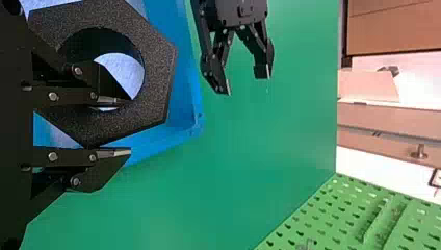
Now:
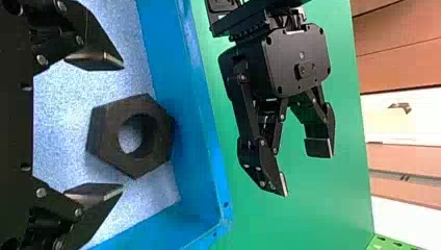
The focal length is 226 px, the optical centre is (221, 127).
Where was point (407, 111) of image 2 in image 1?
[394, 75]
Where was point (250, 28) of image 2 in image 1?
out of view
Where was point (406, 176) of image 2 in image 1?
[378, 133]
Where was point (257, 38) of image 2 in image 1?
out of view
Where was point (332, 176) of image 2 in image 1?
[301, 119]
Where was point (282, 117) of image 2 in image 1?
[229, 42]
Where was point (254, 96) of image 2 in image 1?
[210, 27]
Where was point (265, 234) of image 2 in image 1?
[236, 155]
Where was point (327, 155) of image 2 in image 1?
[264, 76]
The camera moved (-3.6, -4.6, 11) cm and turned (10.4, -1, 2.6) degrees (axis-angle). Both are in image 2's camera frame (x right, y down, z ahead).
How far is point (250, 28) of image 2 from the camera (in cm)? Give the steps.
Same point in image 1: out of view, so can't triangulate
Depth: about 16.7 cm
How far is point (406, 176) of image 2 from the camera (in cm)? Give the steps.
Same point in image 1: (378, 133)
Lens distortion: small
Corrected for the turn = (378, 133) rotated by (-10.4, 1, -2.6) degrees = (388, 167)
Disparity in x = 388 - 406 = -18 px
Pixels from centre = 388 - 221 = 167 px
Depth = (focal length * move right - pixels from centre * move ahead) / disparity = (226 * (-3.6) - 167 * 11) / (-18) = (-813.6 - 1837) / (-18) = -2650.6 / (-18) = 147.3 cm
